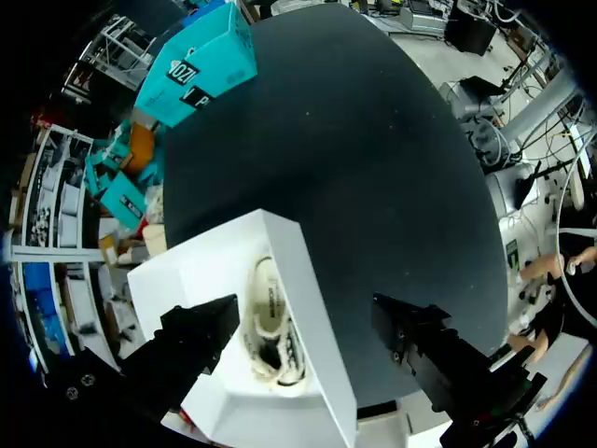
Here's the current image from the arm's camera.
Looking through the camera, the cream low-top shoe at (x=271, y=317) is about 11 in away.
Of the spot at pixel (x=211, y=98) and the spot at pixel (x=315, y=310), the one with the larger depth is the spot at pixel (x=211, y=98).
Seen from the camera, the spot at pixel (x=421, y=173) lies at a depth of 11 in.
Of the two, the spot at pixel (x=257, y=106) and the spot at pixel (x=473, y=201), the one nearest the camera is the spot at pixel (x=473, y=201).
